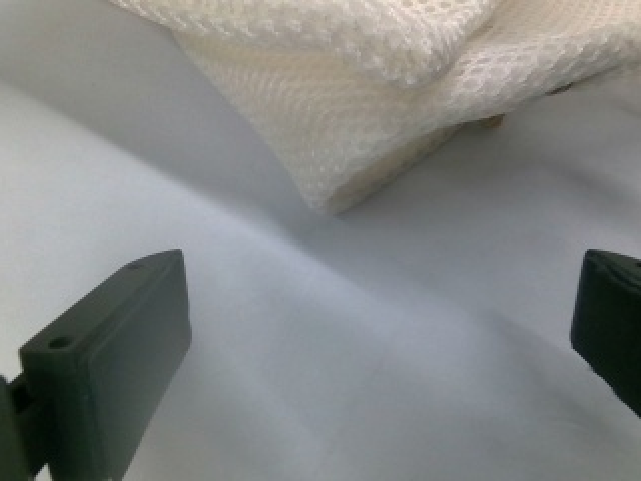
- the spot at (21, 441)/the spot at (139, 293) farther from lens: the spot at (139, 293)
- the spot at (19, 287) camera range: 13 centimetres
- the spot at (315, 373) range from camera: 12 centimetres
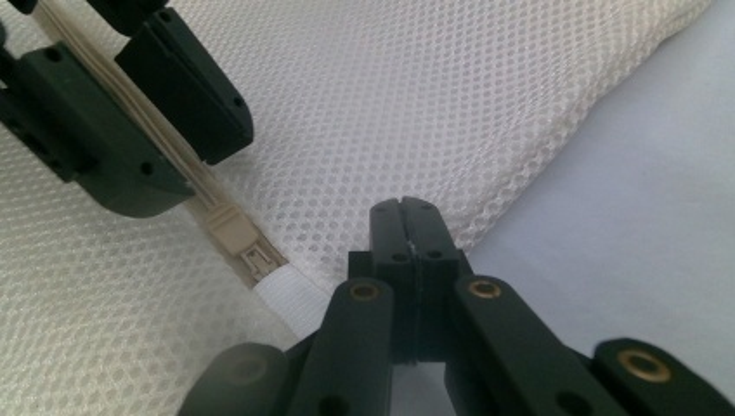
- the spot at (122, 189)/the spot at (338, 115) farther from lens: the spot at (338, 115)
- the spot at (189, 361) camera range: 9 centimetres
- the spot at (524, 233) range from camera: 12 centimetres
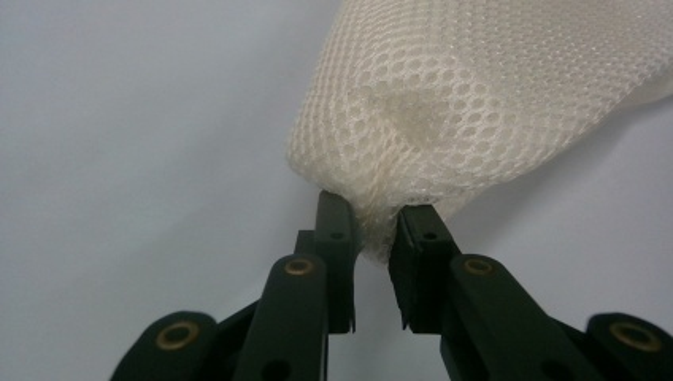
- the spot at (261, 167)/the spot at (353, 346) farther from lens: the spot at (261, 167)
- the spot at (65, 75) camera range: 17 centimetres
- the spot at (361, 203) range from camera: 10 centimetres
